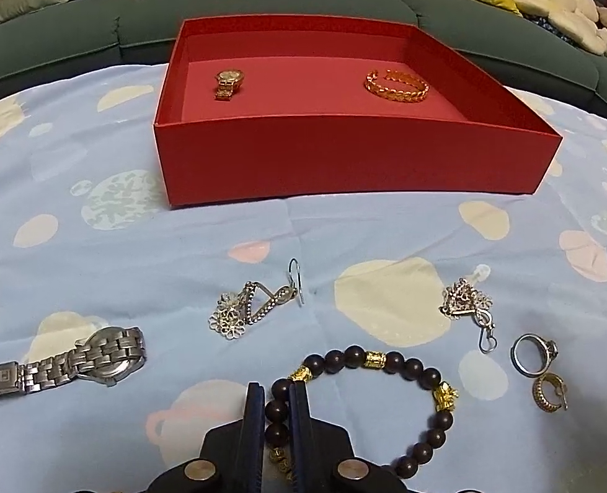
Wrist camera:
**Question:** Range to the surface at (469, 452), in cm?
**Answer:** About 11.6 cm

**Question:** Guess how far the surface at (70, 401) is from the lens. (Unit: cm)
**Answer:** About 11.7 cm

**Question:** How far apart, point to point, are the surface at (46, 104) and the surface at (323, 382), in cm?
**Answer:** About 35.3 cm

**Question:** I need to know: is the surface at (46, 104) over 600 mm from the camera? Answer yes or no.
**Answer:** No

